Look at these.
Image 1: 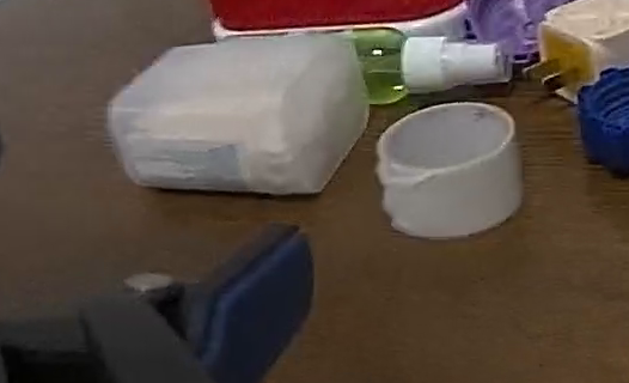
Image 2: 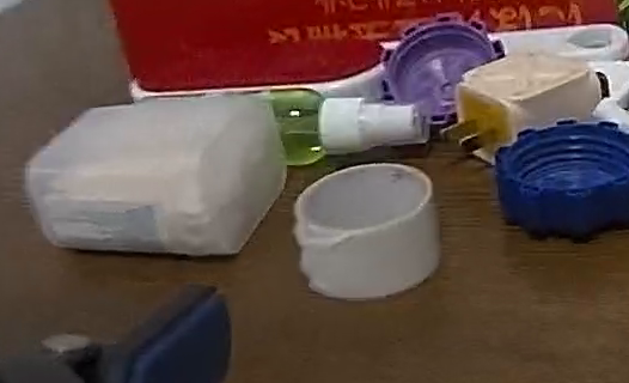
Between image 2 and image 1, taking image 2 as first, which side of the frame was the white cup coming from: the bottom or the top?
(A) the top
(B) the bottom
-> B
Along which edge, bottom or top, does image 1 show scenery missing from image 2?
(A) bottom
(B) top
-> A
